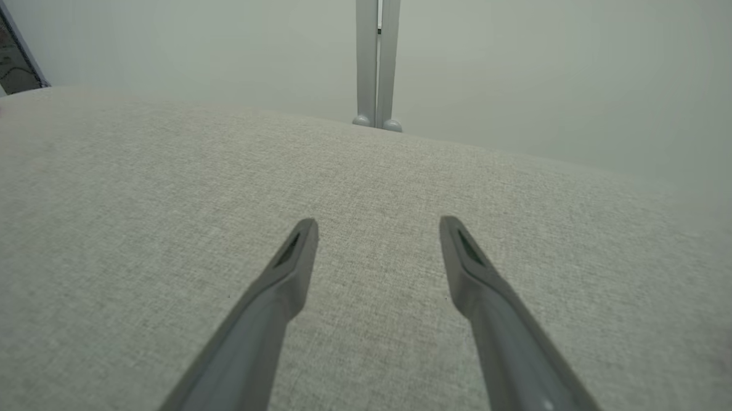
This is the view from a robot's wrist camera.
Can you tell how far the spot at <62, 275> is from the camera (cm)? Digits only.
14.5

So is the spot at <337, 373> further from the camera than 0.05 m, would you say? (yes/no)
Yes

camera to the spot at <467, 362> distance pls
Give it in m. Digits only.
0.119

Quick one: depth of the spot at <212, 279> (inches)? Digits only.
5.7

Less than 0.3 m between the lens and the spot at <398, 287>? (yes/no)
Yes

